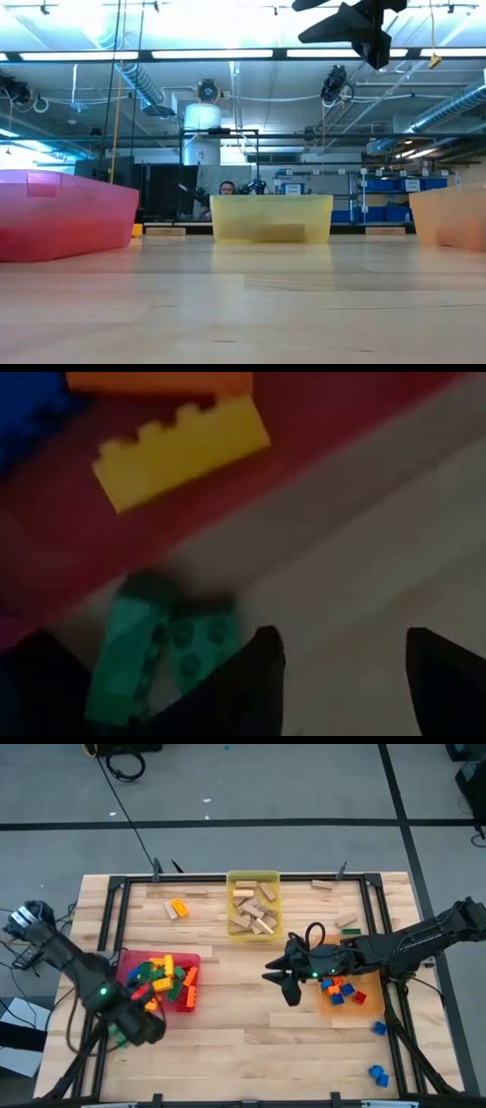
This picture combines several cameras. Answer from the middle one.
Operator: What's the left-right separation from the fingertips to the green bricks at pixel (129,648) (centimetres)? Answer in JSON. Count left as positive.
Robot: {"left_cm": 9.2}
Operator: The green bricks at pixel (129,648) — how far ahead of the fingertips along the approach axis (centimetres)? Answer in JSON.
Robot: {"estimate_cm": 8.3}
